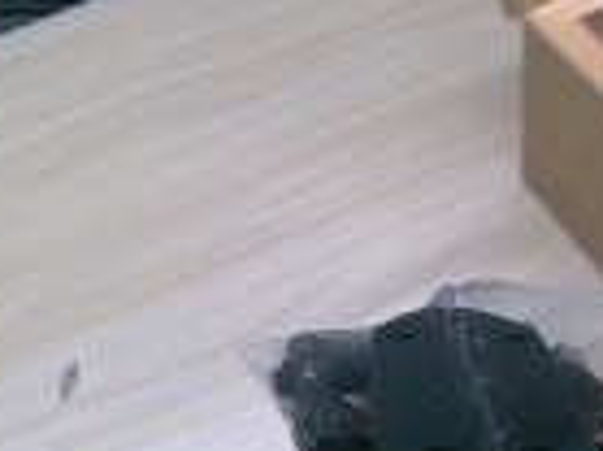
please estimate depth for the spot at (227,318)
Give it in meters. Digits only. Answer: 0.337
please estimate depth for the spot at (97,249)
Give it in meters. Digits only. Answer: 0.373
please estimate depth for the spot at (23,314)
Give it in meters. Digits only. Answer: 0.357
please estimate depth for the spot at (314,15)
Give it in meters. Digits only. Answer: 0.448
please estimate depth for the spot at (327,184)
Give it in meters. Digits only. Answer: 0.374
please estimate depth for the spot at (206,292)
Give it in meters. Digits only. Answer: 0.348
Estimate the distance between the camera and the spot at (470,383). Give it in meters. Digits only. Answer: 0.095
